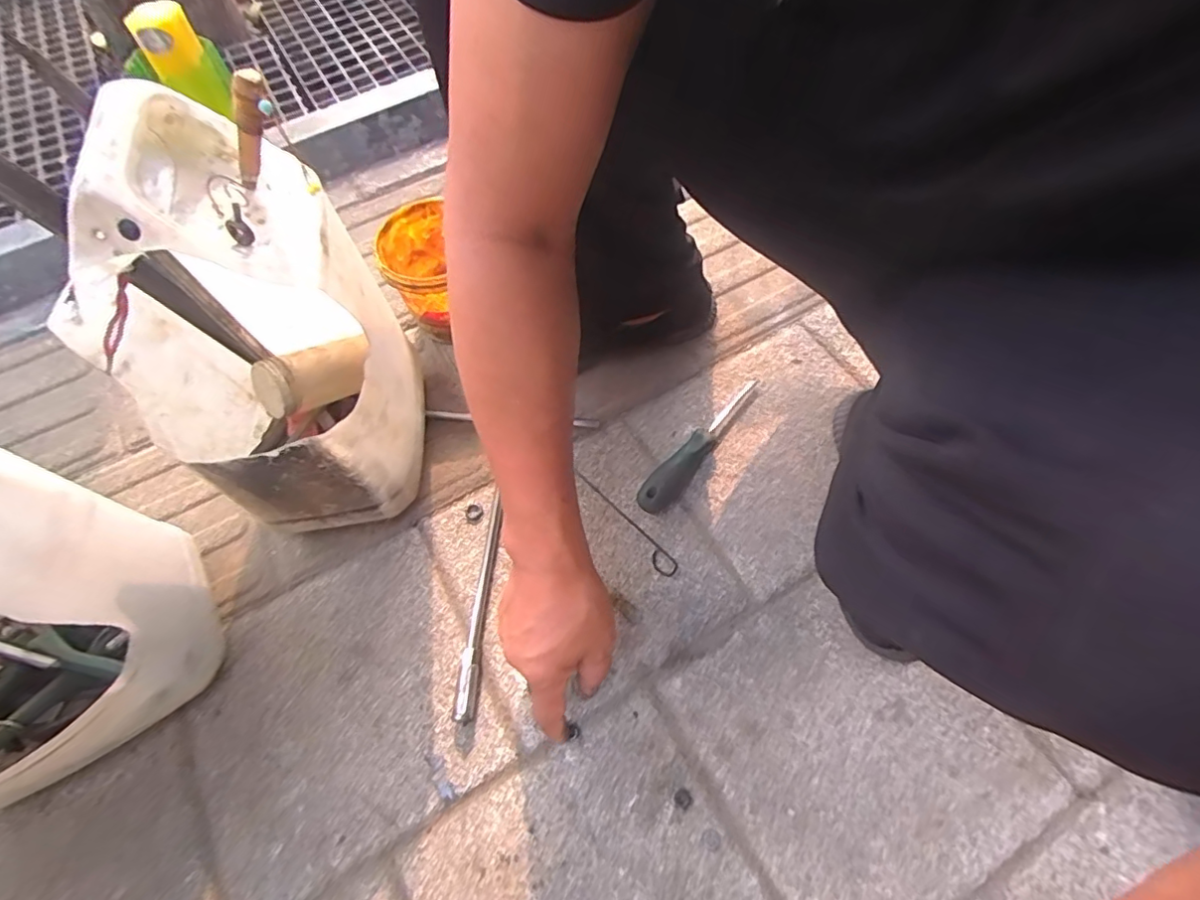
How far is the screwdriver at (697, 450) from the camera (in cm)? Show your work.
Opposite edges: (757, 381), (640, 508)
Physical size parallel to the image plane ≈ 18.5 cm
Size in the image = √((757 − 640)² + (508 − 381)²) = 173 px
Focal length ≈ 560 px
Distance from the camera = focal length × physical size ÷ size in the image = 560 × 18.5 ÷ 173 = 59.9 cm
